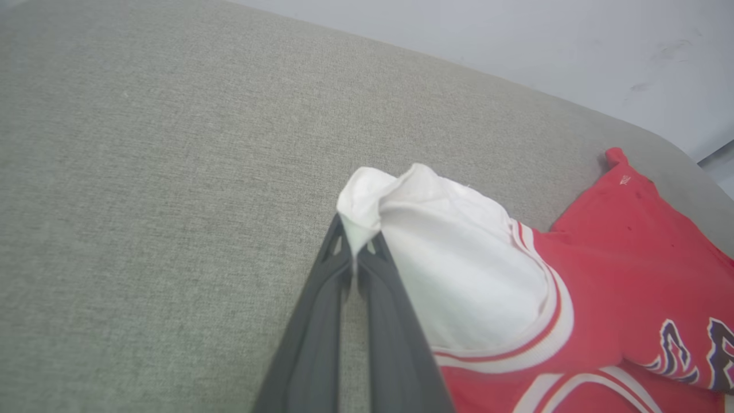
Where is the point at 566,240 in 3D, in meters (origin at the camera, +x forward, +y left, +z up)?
(0.234, -0.170, -0.037)

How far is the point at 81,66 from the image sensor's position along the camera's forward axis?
0.213m

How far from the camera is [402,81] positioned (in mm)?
323

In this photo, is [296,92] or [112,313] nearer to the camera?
[112,313]

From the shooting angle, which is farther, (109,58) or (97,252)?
(109,58)

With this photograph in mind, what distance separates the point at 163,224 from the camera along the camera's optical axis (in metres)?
0.156

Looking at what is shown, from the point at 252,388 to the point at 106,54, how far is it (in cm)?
28.9

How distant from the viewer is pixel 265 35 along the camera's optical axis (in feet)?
1.025

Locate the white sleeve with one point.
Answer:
[459, 264]

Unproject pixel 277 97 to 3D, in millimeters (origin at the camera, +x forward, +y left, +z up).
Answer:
(244, 78, 87)

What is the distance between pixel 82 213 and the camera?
0.148m

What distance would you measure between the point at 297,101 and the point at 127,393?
0.726 ft

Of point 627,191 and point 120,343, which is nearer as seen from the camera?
point 120,343

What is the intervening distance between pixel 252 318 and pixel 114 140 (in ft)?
0.491

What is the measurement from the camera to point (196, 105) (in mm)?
215

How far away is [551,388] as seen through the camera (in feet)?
0.527

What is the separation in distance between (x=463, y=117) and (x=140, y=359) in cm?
32.3

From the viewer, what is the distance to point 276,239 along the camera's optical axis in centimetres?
17.0
